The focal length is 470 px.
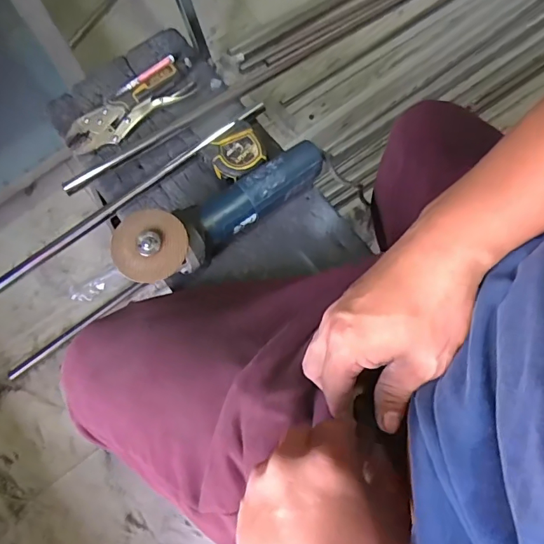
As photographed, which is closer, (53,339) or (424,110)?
(424,110)

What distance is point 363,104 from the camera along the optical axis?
1152 mm

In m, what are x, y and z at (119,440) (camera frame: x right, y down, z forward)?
(-0.165, 0.182, 0.510)

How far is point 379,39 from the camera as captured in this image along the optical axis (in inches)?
46.92

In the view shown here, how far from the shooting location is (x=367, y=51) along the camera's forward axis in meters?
1.187

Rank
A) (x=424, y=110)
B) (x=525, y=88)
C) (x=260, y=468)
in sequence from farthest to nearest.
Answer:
(x=525, y=88) → (x=424, y=110) → (x=260, y=468)

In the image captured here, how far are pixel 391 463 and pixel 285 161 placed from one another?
0.412 m

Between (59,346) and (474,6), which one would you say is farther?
(474,6)

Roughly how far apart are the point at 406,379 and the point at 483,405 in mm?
65

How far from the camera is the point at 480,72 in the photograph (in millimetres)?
1136

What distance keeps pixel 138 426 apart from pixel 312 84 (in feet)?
3.085

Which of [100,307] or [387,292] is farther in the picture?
[100,307]

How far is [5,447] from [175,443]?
27.03 inches

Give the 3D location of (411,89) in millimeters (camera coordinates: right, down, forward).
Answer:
(339, -444, 1151)

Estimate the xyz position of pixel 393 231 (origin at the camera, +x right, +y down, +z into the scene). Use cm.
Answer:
(19.1, -6.3, 74.2)

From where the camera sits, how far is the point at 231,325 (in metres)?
0.496

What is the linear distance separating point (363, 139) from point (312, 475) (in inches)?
38.39

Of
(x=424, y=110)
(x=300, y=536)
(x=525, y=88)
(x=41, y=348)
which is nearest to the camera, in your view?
(x=300, y=536)

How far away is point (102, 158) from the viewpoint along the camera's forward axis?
26.98 inches

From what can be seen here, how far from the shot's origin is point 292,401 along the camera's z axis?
1.310ft

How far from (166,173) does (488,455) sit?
0.554 meters

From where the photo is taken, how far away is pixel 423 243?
0.302 meters

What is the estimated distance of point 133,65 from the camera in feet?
2.402
